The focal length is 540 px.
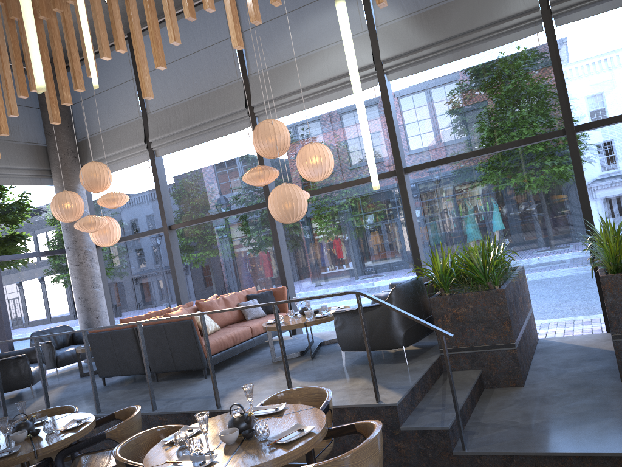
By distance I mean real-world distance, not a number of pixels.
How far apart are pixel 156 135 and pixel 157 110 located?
1.38 ft

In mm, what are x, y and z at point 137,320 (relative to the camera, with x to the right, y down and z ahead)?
(-2175, 1086, 6756)

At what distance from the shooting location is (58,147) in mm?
9368

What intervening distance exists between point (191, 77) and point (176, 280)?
331 cm

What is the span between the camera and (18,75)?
247 inches

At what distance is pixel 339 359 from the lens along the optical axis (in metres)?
5.79

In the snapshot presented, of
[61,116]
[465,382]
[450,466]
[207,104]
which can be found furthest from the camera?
[61,116]

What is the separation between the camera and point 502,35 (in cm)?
648

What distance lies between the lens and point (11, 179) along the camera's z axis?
8988 millimetres

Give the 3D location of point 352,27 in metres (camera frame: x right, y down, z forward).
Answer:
(0.56, -2.79, 7.31)

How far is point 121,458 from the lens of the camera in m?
3.30

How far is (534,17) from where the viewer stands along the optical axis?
6.27 m

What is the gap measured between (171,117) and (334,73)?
9.73 feet

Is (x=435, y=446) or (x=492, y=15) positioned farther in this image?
(x=492, y=15)

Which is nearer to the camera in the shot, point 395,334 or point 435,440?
point 435,440

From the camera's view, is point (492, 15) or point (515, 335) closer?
point (515, 335)

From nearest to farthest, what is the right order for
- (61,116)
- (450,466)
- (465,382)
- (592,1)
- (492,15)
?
(450,466)
(465,382)
(592,1)
(492,15)
(61,116)

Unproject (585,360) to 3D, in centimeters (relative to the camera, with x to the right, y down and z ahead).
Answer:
(269, 125, 527)

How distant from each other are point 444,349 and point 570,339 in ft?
10.4

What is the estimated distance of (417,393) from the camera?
442 centimetres

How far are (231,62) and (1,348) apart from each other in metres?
5.73

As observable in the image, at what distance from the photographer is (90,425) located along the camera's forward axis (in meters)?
4.18

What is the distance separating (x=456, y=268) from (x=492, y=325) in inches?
23.9
